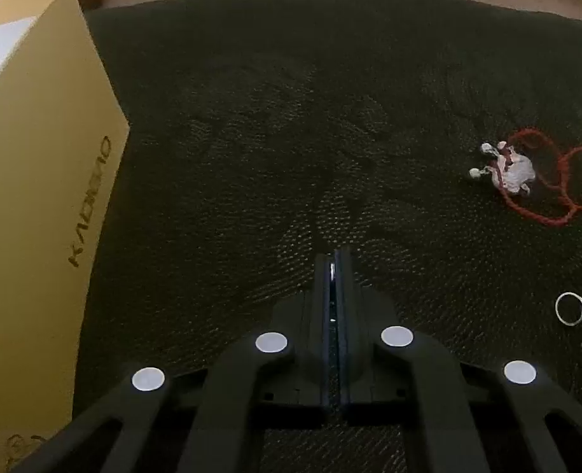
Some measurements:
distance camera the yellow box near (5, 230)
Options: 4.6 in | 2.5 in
4.6 in
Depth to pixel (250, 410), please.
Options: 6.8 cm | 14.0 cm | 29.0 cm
6.8 cm
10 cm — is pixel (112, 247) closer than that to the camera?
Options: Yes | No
No
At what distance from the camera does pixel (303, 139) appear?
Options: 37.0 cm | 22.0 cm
22.0 cm
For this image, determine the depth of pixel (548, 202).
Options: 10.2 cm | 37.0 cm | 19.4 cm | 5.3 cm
19.4 cm
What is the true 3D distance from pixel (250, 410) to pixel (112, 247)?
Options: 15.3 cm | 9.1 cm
15.3 cm
